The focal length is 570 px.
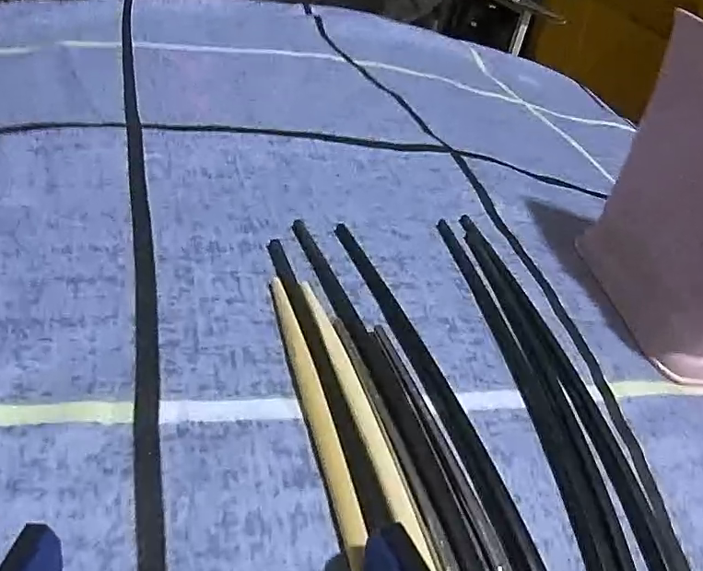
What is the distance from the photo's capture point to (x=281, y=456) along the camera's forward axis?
12.2cm

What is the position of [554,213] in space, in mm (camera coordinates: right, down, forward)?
(99, -37, 262)

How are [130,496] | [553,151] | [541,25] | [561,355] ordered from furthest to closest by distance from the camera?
[541,25]
[553,151]
[561,355]
[130,496]

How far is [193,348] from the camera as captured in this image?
137 mm

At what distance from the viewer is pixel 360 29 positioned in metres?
0.423

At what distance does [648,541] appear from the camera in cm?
13.3

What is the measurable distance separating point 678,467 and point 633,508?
0.034 metres

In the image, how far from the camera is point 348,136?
25.2 centimetres

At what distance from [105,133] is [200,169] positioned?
1.84 inches

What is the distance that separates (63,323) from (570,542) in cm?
14.2

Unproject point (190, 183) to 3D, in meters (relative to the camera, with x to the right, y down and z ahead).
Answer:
(-0.055, -0.037, 0.192)

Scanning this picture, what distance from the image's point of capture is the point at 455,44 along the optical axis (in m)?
0.471

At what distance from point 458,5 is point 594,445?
1.390 metres

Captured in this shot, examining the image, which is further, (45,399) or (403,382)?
(403,382)

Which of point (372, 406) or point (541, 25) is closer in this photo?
point (372, 406)

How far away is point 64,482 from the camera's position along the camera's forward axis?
0.100 meters

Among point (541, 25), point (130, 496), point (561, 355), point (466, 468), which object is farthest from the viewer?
point (541, 25)

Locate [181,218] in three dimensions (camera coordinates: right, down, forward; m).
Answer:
(-0.053, -0.022, 0.176)

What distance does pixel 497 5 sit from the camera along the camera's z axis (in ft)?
3.960

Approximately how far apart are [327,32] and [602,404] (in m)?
0.334

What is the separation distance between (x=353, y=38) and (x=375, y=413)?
346 millimetres

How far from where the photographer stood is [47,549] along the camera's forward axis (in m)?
0.080

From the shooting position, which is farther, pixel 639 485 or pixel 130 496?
pixel 639 485
